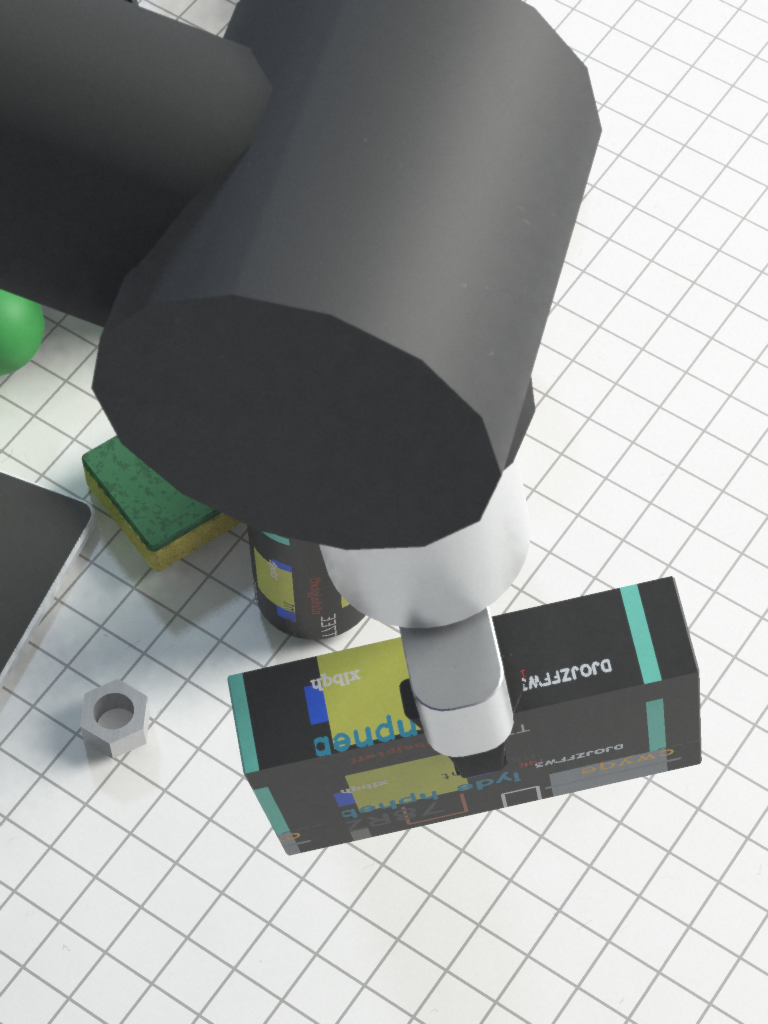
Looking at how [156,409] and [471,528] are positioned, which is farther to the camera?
[471,528]

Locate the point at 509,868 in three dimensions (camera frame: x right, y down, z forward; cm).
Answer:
(6.2, 17.6, 120.3)

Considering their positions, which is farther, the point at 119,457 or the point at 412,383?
the point at 119,457

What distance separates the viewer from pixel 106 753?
1237mm

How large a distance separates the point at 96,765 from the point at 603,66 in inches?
21.51

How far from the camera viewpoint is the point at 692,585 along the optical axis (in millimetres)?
1288

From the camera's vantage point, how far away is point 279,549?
119.6cm

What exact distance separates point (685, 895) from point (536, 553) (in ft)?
0.679

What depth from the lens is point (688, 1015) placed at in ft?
3.811

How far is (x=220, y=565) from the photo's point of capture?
129.8cm

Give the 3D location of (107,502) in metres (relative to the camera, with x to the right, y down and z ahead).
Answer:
(-0.148, -0.005, 1.303)

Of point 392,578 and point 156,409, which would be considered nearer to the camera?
point 156,409

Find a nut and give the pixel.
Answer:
[110,701]

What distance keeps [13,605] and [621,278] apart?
396 millimetres

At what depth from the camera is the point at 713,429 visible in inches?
52.78

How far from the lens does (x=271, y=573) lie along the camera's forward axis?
122.2 centimetres

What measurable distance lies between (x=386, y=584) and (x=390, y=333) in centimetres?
16.8

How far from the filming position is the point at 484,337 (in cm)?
60.5
